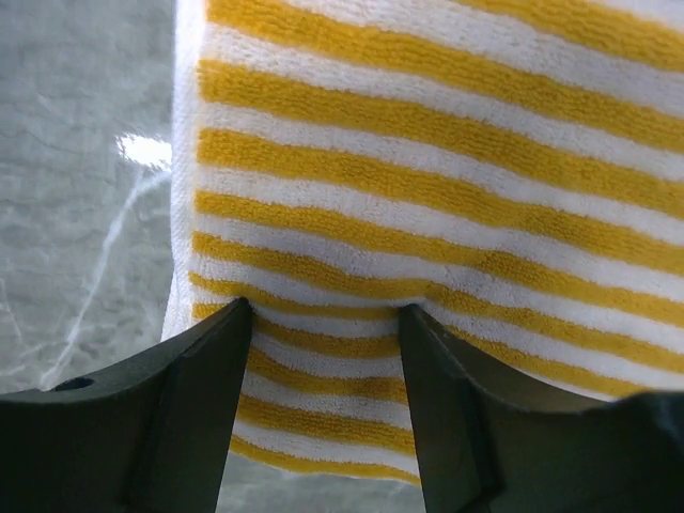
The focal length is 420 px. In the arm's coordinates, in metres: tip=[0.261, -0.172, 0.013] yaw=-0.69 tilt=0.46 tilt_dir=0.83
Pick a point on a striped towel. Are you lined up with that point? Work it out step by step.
Striped towel: at (466, 159)
Spot straight below the gripper: (323, 308)
Error right in the picture ≈ 0.042 m
Error up in the picture ≈ 0.054 m
Picture right, in the arm's axes = (cos(yaw), sin(yaw)) = (cos(-0.69), sin(-0.69)) = (0.771, -0.637)
Picture up, in the arm's axes = (-sin(yaw), cos(yaw)) = (0.637, 0.771)
Move = error right × picture right + error up × picture up = 0.042 × (0.771, -0.637) + 0.054 × (0.637, 0.771) = (0.067, 0.015) m
Target = tip + move = (0.261, -0.172) + (0.067, 0.015) = (0.328, -0.157) m
Distance to move = √(0.067² + 0.015²) = 0.069 m
Lined up (within 0.02 m)? 0.069 ≥ 0.02, so no
